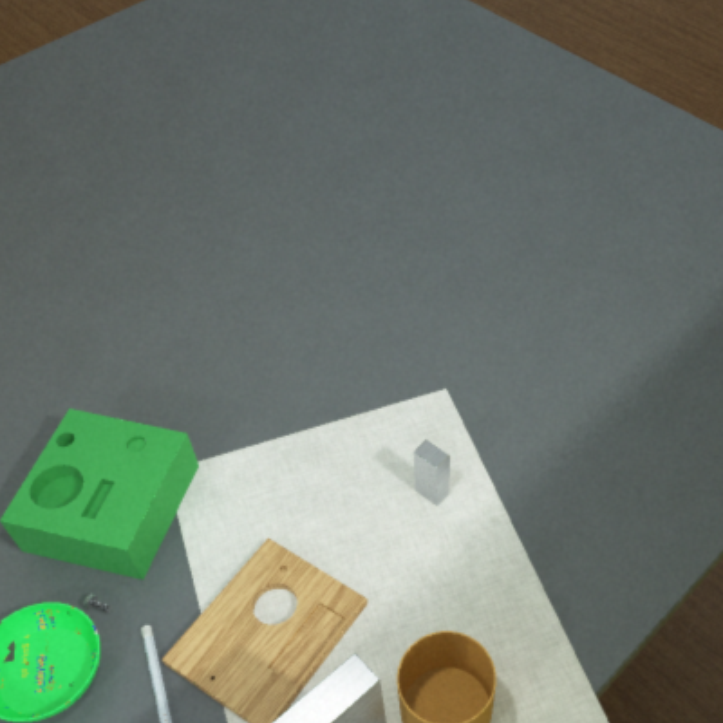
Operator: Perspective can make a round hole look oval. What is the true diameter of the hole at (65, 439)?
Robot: 1.8 cm
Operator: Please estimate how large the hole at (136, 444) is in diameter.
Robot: 1.9 cm
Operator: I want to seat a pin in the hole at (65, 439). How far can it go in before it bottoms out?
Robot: 1.7 cm
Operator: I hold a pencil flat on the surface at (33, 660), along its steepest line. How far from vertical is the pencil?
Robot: 90°
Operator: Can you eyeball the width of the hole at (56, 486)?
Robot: 4.9 cm
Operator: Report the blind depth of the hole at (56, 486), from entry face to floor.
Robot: 2.0 cm
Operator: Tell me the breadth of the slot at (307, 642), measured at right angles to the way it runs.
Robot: 3.0 cm
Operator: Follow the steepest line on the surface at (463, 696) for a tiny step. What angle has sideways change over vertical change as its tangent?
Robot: 90°
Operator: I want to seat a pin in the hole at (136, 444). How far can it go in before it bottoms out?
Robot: 0.5 cm
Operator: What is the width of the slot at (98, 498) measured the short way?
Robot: 1.4 cm
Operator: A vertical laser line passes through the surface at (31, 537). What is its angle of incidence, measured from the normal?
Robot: 90°
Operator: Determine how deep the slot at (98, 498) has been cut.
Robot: 0.9 cm
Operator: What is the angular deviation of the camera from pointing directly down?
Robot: 41°
